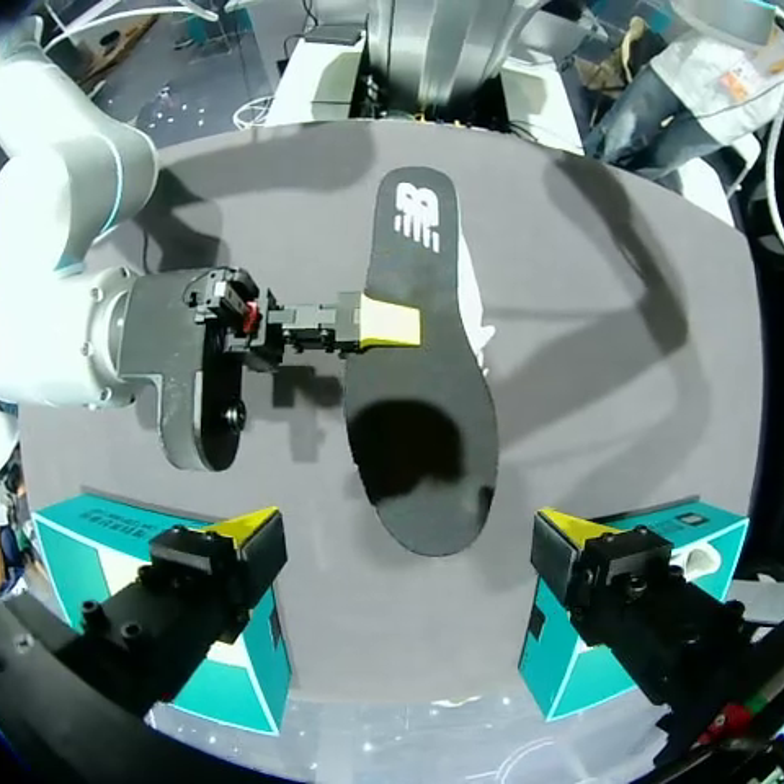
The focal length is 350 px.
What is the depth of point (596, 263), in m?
0.460
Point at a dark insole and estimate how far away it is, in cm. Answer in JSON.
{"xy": [420, 407], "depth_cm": 19.7}
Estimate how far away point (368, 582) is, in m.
0.420
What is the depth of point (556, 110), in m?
0.683
